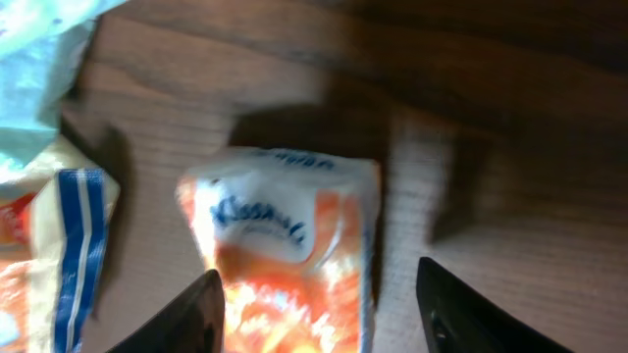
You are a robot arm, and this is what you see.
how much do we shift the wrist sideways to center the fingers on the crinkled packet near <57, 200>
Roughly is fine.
left 9 centimetres
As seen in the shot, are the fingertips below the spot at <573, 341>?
no
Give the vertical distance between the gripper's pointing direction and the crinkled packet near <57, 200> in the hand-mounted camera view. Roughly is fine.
up 2 centimetres
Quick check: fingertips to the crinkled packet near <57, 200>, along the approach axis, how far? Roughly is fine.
2 centimetres
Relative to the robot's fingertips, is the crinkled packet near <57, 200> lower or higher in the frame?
higher
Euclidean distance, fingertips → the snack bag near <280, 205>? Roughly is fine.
3 centimetres
